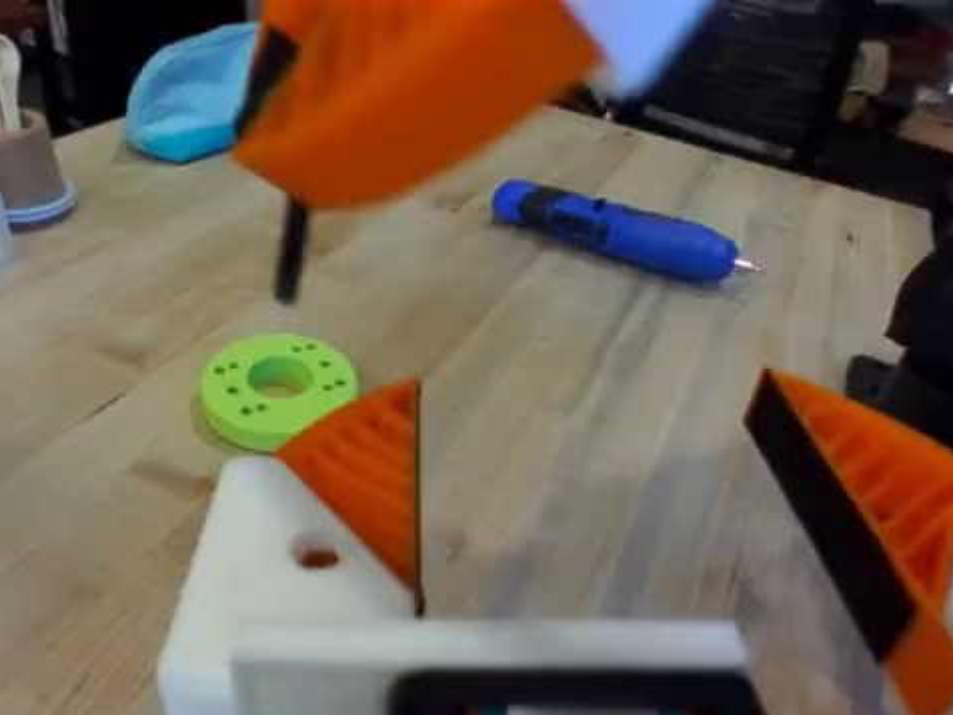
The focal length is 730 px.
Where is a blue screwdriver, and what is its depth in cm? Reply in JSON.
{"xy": [675, 247], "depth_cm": 57.2}
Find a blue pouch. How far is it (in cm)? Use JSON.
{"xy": [189, 83], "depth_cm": 65.8}
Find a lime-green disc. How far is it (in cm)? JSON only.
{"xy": [279, 379], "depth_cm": 43.4}
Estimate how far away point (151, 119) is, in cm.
64.8
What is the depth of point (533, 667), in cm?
10.6
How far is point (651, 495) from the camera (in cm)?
40.1
